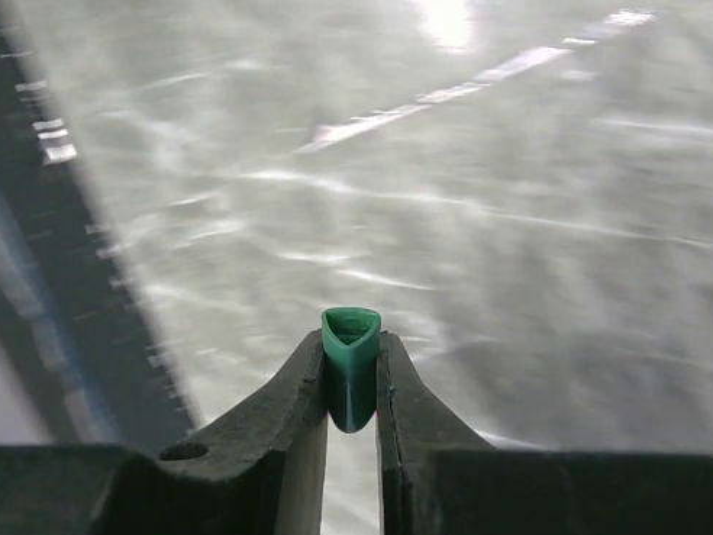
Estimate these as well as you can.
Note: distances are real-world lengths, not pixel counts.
Between pixel (x=703, y=151) and pixel (x=538, y=52), the distance is 5 cm.
Pixel (x=600, y=350) appears at a camera distance of 17 cm.
Pixel (x=22, y=7) is at a depth of 22 cm.
